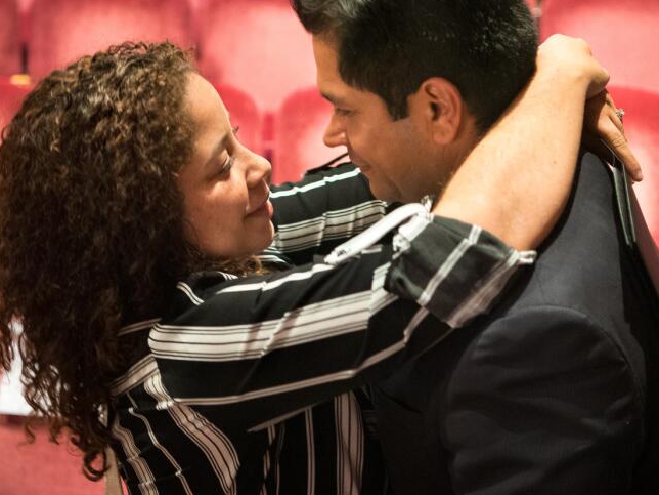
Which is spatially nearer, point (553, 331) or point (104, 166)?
point (553, 331)

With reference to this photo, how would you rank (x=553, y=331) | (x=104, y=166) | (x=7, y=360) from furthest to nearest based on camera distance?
(x=7, y=360), (x=104, y=166), (x=553, y=331)

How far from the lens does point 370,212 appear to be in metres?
1.22

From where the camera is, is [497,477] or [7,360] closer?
[497,477]

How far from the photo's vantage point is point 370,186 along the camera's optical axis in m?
1.04

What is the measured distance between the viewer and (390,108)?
955 mm

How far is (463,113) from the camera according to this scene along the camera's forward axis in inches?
37.1

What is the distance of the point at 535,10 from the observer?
3152 millimetres

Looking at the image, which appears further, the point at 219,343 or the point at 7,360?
the point at 7,360

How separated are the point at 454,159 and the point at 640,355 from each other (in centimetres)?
23

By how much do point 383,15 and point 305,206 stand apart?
35 cm

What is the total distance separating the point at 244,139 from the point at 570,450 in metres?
1.66

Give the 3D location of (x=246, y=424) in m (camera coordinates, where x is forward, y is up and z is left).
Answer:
(0.90, -0.14, 0.07)

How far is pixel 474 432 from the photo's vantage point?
0.81 meters

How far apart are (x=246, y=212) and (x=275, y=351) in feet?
0.64

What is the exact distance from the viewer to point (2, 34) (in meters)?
3.11

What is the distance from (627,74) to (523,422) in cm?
225

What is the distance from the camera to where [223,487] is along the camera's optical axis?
0.96m

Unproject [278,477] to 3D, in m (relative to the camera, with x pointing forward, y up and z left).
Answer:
(0.96, -0.20, 0.04)

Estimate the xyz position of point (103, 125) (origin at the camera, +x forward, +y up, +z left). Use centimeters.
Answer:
(95, 10, 19)

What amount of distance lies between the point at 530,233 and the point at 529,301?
0.19 ft

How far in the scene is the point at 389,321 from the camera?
832 mm

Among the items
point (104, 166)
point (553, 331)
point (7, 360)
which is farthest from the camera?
point (7, 360)
